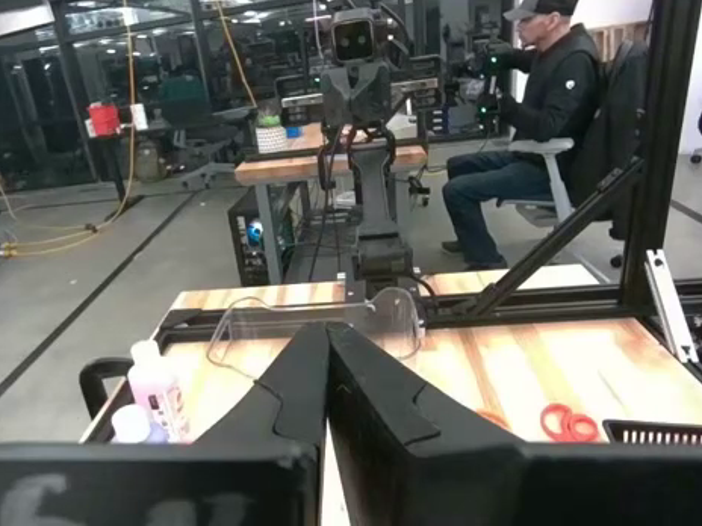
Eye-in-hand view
Relative to where the gripper currently aims, the pink bottle lies 15 centimetres left and 24 centimetres down.
Counting only the direction the gripper points, the pink bottle is ahead of the jaw tips by 34 centimetres.
